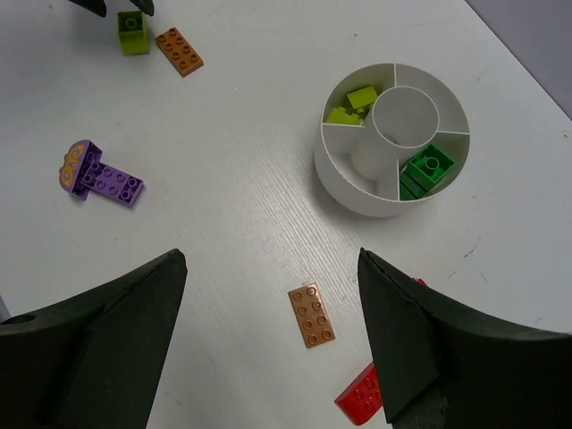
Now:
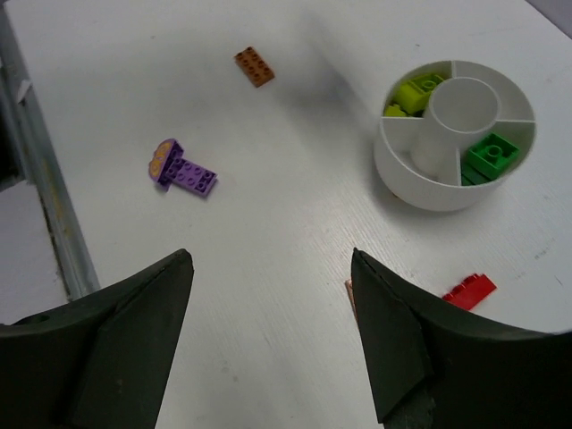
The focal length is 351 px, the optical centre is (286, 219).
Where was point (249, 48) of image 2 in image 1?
[172, 30]
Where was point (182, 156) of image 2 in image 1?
[100, 160]
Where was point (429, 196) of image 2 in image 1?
[370, 206]
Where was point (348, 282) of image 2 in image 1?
[292, 292]
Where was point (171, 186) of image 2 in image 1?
[89, 195]
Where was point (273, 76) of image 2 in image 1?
[201, 64]
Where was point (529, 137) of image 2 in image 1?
[464, 149]
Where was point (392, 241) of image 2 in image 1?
[334, 247]
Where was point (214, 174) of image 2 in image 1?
[140, 181]
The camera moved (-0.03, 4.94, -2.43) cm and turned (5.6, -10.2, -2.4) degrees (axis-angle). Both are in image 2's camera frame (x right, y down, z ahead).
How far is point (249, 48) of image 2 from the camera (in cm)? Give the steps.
Same point in image 1: (172, 30)
Lens distortion: small
With the camera's turn undone = (172, 30) rotated by (-5.6, 10.2, 2.4) degrees = (248, 75)
Shift in y = 75 - 48 = 27 px
Pixels from centre = 75 - 219 = -144 px
Depth = (focal length * move down - pixels from centre * move ahead) / shift = (351 * 4.94 - (-144) * (-2.43)) / 27 = (1733.94 - 349.92) / 27 = 1384.02 / 27 = 51.3 cm
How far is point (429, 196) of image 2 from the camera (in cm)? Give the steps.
Same point in image 1: (370, 206)
Lens distortion: small
With the camera's turn undone = (370, 206) rotated by (-5.6, 10.2, 2.4) degrees = (440, 246)
Shift in y = 246 - 196 = 50 px
Pixels from centre = 246 - 219 = 27 px
Depth = (focal length * move down - pixels from centre * move ahead) / shift = (351 * 4.94 - 27 * (-2.43)) / 50 = (1733.94 - (-65.61)) / 50 = 1799.55 / 50 = 36.0 cm
